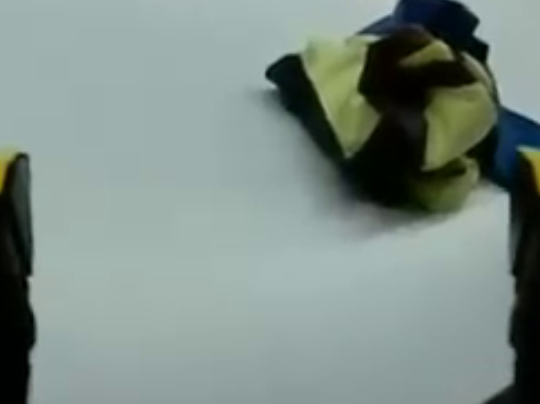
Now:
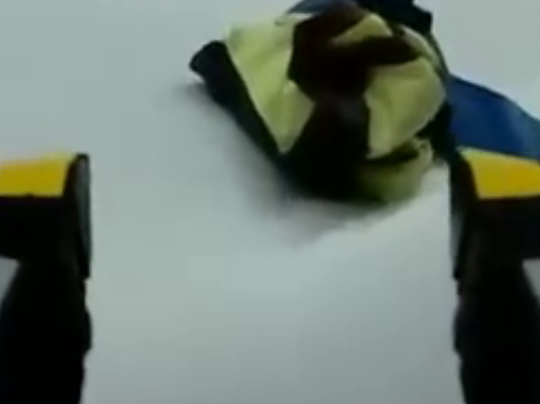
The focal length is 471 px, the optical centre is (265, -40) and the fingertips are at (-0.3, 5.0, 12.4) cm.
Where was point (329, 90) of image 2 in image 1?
[394, 104]
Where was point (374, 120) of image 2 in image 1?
[431, 135]
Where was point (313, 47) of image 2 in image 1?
[383, 66]
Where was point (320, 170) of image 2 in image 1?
[378, 178]
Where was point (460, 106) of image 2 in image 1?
[506, 132]
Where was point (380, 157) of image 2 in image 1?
[433, 170]
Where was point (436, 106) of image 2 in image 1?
[487, 127]
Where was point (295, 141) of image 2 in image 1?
[360, 148]
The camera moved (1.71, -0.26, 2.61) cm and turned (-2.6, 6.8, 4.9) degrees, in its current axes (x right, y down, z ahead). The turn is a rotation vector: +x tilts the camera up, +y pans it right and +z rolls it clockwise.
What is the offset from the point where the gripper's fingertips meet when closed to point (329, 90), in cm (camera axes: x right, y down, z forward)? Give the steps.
In image 1: (394, 104)
Lens distortion: too large to triangulate
Depth ≈ 26.4 cm
Right of the camera ≈ 3.7 cm
Down from the camera ≈ 7.5 cm
Offset = (right, down, depth) - fingertips = (3.7, 7.5, 26.4) - (-0.3, 5.0, 12.4) = (4.0, 2.5, 14.0) cm
Between the fingers? no
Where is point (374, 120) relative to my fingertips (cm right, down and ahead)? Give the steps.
In image 1: (431, 135)
Lens distortion: too large to triangulate
Depth ≈ 25.2 cm
Right of the camera ≈ 6.2 cm
Down from the camera ≈ 9.1 cm
Offset = (right, down, depth) - fingertips = (6.2, 9.1, 25.2) - (-0.3, 5.0, 12.4) = (6.5, 4.1, 12.8) cm
Between the fingers? no
